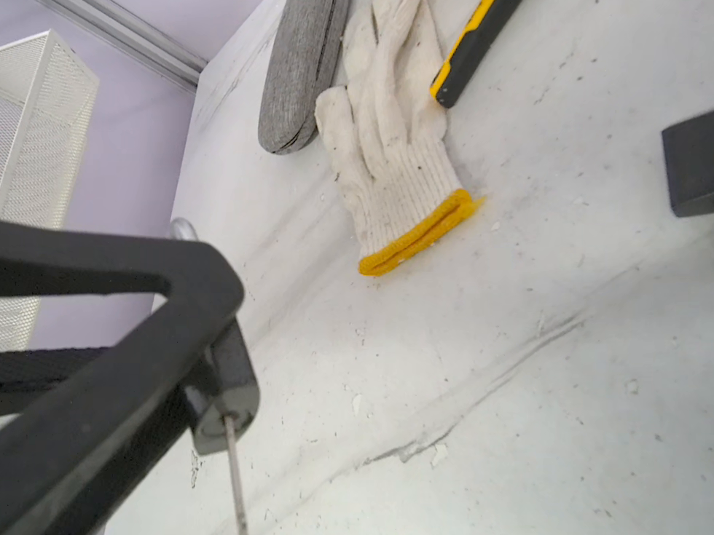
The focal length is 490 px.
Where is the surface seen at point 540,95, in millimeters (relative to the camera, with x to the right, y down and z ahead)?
(77, -71, 247)

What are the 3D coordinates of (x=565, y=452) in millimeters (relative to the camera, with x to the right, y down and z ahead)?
(70, 62, 190)

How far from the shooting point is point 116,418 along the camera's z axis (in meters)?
0.064

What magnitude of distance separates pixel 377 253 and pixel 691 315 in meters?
0.135

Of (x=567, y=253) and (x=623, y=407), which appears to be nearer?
(x=623, y=407)

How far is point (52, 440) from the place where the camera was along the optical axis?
56mm

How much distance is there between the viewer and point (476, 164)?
26.0 centimetres

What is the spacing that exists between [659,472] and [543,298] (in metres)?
0.067

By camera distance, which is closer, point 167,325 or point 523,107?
point 167,325

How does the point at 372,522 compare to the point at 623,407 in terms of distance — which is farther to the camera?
the point at 372,522

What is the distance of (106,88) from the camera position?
1.947 ft

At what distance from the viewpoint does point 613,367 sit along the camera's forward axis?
7.44 inches

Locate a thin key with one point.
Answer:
[235, 479]

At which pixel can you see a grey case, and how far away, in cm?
(302, 47), 36.3 cm

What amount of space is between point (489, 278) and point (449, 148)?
0.076m

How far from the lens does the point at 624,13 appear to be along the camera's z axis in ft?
0.762

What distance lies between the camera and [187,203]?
53.9cm

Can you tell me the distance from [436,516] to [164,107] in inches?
23.94

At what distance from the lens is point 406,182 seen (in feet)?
0.900
